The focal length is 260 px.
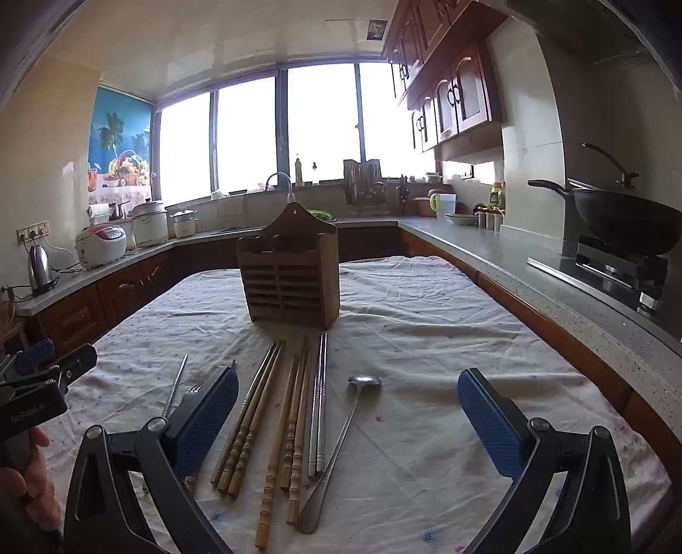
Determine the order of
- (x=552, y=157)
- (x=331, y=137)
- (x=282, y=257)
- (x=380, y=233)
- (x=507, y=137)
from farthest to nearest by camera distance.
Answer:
(x=331, y=137), (x=380, y=233), (x=507, y=137), (x=552, y=157), (x=282, y=257)

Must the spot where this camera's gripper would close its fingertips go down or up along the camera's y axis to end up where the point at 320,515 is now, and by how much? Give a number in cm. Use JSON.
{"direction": "down", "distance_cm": 10.3}

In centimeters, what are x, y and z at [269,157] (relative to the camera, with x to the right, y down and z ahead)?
(-61.4, -106.3, 183.1)

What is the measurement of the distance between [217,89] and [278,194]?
4.018 ft

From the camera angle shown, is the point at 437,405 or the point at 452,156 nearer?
the point at 437,405

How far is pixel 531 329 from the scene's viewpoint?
32.9 centimetres

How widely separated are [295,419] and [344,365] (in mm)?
93

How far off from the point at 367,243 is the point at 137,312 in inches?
44.62

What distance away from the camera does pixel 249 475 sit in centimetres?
14.6

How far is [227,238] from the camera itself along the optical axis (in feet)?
4.467

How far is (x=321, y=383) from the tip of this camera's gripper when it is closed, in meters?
0.135

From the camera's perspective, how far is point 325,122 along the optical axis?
1757 mm

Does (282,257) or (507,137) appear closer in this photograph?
(282,257)

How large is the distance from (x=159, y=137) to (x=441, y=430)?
274.9 cm

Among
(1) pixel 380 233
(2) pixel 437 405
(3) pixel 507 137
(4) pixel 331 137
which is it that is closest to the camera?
(2) pixel 437 405

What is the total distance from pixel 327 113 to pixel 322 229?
1.900 metres

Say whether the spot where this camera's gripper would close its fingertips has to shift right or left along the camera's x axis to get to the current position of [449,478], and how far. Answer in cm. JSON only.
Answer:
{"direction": "right", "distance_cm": 6.9}

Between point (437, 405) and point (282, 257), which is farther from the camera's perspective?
point (282, 257)

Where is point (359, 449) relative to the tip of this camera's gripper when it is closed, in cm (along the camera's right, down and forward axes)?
(0.9, 8.3, 4.3)

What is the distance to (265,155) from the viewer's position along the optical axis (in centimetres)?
182.3

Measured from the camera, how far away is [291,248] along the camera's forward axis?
37.4cm

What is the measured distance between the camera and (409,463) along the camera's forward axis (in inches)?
6.09

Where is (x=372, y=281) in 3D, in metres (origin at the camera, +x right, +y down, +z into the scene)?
(0.054, -0.022, 0.543)

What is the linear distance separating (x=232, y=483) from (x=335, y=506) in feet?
0.238

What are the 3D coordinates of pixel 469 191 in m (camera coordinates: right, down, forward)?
(0.779, -0.638, 1.451)

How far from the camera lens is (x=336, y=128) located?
1.779 metres

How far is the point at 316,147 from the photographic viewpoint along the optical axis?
181.6 centimetres
